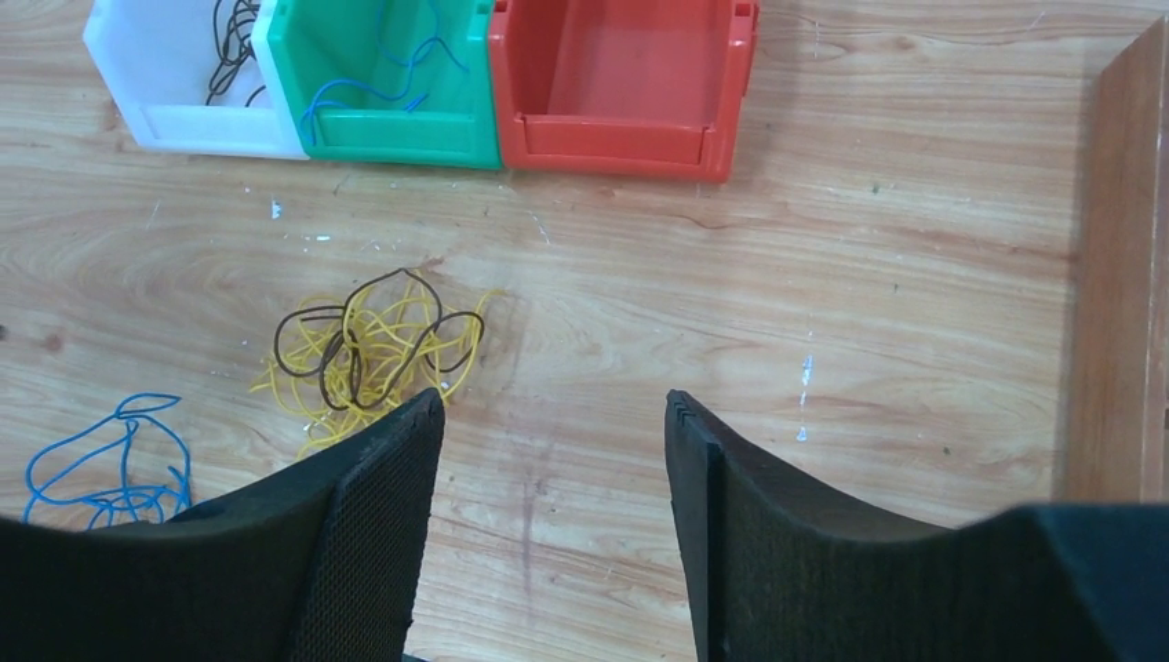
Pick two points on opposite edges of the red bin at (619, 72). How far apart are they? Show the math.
Real size ~ 12.1 cm
Edges: (494, 91), (745, 91)
Size in the image = 745 - 494 = 251 px
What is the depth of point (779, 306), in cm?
30.5
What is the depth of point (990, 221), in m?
0.29
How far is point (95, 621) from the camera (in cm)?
4.6
